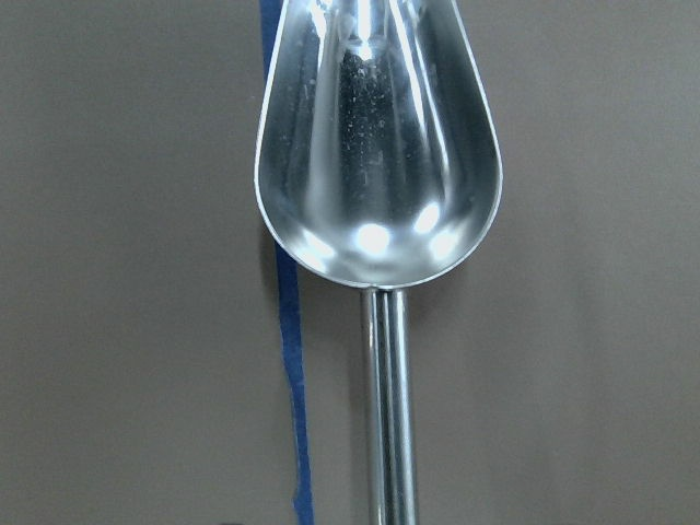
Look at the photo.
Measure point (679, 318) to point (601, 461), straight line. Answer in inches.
3.1 inches

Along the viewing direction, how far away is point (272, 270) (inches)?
9.5 inches

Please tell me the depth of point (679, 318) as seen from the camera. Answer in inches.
9.7 inches

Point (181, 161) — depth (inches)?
9.5 inches

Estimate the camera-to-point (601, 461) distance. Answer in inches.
9.6 inches

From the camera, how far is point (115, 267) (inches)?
9.4 inches

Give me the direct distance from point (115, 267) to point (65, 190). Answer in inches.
1.7 inches

